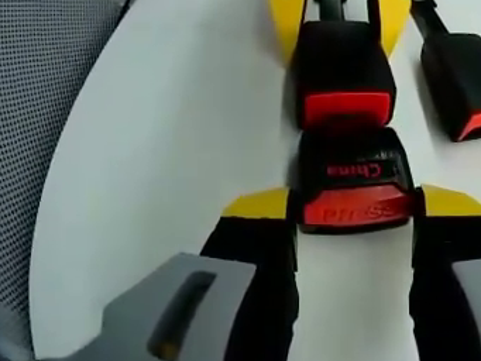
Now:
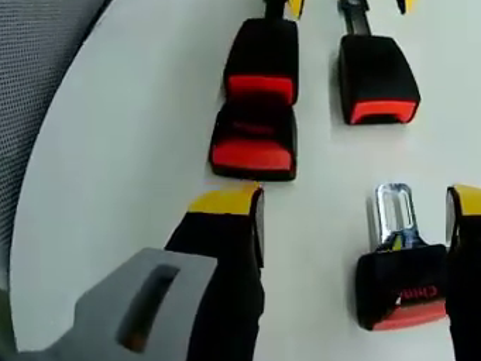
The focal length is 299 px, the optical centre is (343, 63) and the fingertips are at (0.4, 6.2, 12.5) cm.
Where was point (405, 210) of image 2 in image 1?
out of view
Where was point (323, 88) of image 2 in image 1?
[412, 97]
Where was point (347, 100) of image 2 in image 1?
[454, 113]
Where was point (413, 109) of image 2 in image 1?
out of view
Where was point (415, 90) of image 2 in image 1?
out of view
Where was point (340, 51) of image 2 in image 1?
[425, 55]
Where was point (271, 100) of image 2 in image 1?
[362, 121]
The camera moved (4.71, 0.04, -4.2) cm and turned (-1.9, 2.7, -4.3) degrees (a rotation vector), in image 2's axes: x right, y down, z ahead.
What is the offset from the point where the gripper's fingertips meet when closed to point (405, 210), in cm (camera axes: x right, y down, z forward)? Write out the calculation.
Same point in image 1: out of view, so can't triangulate
Depth ≈ 15.7 cm
Right of the camera ≈ 3.6 cm
Down from the camera ≈ 8.6 cm
Offset = (right, down, depth) - fingertips = (3.6, 8.6, 15.7) - (0.4, 6.2, 12.5) = (3.2, 2.4, 3.2) cm
Between the fingers? no
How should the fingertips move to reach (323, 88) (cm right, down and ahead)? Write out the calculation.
Same point in image 1: (412, 97)
Lens distortion: small
Corrected for the turn = (412, 97) rotated by (1.9, -2.7, 4.3) degrees = (395, 91)
Shift in x = 395 - 323 = 72 px
Pixels from centre = 395 - 343 = 52 px
Depth = (focal length · move right - pixels from centre · move ahead) / shift = (299 · 4.71 - 52 · (-4.2)) / 72 = (1408.29 - (-218.4)) / 72 = 1626.69 / 72 = 22.6 cm
Right of the camera = (x - centre x) · depth / focal length = (323 - 343) · 22.6 / 299 = -1.5 cm
Down from the camera = (y - centre y) · depth / focal length = (88 - 63) · 22.6 / 299 = 1.9 cm
Offset = (right, down, depth) - fingertips = (-1.5, 1.9, 22.6) - (0.4, 6.2, 12.5) = (-1.9, -4.3, 10.1) cm
Between the fingers? no
